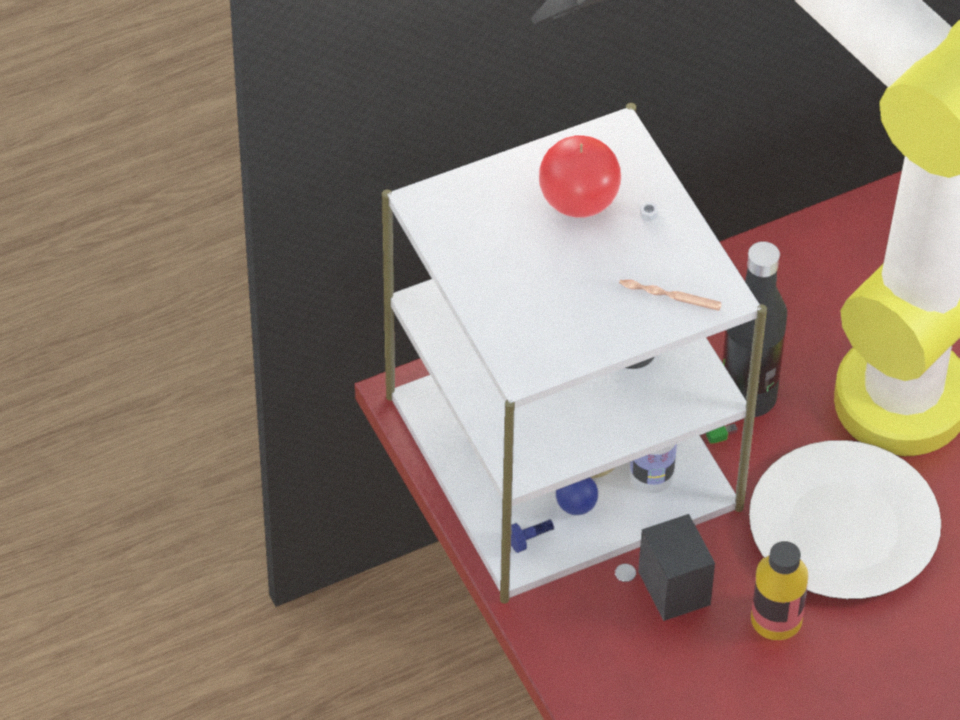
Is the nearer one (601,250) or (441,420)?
(601,250)

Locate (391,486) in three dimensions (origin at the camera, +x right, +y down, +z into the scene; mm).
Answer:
(-106, 151, 4466)

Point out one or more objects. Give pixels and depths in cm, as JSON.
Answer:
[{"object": "coin", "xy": [625, 573], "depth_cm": 369.0}, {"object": "box", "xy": [676, 567], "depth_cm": 360.6}]

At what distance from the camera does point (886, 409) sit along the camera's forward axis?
12.370 feet

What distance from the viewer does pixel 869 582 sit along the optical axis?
12.052 ft

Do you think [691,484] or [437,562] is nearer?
[691,484]

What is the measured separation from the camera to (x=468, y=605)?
179.28 inches

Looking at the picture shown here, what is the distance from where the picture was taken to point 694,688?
3.613m

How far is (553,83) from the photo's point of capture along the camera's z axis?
4.014 m

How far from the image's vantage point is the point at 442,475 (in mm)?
3746

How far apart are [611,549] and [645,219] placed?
35.7 centimetres

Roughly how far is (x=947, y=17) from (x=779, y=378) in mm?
668

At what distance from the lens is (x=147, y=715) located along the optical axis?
4.456 m

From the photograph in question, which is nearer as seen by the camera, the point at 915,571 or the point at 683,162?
the point at 915,571

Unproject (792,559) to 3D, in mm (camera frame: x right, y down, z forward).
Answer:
(298, 191, 3567)

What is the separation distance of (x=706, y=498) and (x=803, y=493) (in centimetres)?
9.9

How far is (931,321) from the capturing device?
11.909 ft

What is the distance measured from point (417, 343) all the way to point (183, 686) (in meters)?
0.973
